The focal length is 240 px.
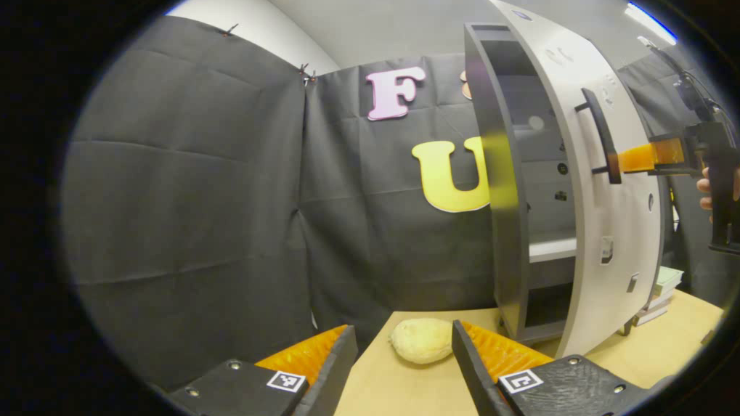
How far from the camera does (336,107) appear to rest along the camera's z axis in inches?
40.73

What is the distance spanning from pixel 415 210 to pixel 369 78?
802 millimetres

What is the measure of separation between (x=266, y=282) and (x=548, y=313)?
3.018ft

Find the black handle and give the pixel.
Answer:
[603, 136]

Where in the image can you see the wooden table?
[405,412]

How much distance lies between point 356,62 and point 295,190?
2347mm

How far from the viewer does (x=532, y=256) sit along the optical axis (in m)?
0.359

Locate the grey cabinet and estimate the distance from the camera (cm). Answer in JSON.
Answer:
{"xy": [503, 186], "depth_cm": 45.5}

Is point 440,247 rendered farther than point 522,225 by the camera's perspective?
Yes

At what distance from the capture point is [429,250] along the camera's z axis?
0.852 m

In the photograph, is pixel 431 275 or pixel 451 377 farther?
pixel 431 275

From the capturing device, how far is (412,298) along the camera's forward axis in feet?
2.883

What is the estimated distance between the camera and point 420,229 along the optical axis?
0.867 metres

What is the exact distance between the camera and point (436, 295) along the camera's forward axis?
2.767 feet

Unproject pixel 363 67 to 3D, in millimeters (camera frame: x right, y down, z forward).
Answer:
(-68, -869, 1060)

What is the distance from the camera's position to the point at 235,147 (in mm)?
744

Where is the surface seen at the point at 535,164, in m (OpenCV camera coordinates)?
(0.524, -0.164, 0.595)

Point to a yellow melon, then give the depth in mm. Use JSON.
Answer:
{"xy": [423, 340], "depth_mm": 491}

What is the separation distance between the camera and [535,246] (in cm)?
41.7

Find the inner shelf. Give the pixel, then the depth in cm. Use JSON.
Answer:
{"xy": [550, 247], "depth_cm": 37.6}

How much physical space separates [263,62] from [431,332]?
1.416 m

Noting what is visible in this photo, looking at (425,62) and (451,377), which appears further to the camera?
(425,62)
